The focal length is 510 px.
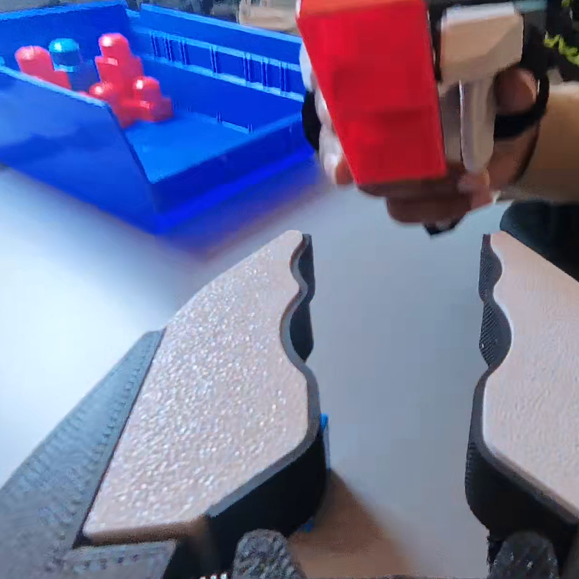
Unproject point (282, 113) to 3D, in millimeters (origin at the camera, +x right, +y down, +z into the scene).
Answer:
(-1, -177, 517)

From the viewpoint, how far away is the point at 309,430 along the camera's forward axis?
76mm

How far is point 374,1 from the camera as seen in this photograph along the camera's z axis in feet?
0.381

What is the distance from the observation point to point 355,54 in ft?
0.420

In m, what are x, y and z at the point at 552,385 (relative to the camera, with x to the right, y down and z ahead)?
(0.042, 0.015, 0.075)

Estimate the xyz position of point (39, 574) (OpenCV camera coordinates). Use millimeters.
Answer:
(-26, 31, 66)

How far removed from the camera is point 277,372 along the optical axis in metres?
0.086

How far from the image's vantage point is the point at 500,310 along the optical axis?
3.63 inches

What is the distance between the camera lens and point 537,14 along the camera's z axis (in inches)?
6.95

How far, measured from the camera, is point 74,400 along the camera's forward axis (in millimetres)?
293

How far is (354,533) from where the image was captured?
218 millimetres

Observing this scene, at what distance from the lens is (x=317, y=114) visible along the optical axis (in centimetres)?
22.4
